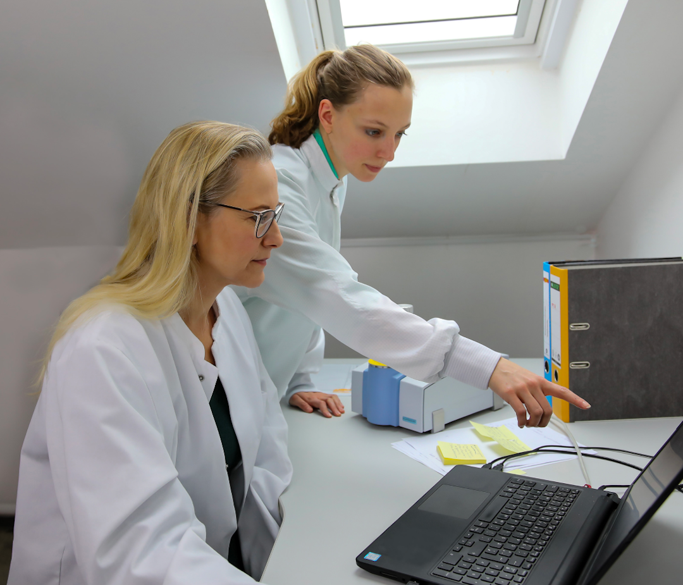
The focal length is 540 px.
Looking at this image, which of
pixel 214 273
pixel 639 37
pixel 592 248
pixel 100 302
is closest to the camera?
pixel 100 302

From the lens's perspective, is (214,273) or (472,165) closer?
(214,273)

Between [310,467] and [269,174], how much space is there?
0.55m

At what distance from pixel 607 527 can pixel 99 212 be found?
4.97 ft

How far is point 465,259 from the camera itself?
2287mm

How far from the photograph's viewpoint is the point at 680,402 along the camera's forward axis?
1.26 m

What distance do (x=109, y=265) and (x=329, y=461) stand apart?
1.09 meters

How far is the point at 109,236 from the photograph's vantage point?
5.65 feet

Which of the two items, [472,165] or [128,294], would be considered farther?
[472,165]

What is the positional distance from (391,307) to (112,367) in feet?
1.65

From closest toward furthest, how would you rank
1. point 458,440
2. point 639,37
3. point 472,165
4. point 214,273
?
point 214,273 → point 458,440 → point 639,37 → point 472,165

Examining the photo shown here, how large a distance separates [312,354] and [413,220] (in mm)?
911

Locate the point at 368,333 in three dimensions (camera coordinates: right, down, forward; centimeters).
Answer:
(5, 8, 101)

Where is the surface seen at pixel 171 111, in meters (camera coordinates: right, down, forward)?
(-0.49, -0.52, 1.56)

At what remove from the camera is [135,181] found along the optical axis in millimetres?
1742

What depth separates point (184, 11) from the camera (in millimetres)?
1263

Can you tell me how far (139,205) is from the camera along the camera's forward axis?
0.87m

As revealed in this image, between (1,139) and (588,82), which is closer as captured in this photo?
(1,139)

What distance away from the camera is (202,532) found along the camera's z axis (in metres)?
0.69

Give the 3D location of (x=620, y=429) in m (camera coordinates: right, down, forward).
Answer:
(0.62, 0.30, 1.19)

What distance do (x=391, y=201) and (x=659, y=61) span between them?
3.10 feet

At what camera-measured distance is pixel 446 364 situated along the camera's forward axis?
95cm

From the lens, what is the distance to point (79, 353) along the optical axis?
68 centimetres
